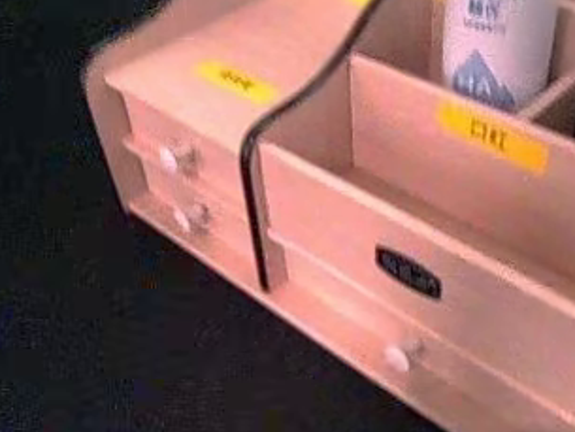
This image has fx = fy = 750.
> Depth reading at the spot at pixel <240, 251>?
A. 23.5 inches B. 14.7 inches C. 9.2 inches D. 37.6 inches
B.
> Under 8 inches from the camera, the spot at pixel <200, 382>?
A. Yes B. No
B.
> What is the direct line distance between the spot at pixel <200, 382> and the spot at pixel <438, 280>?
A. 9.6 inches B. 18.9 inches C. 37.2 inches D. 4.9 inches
D.
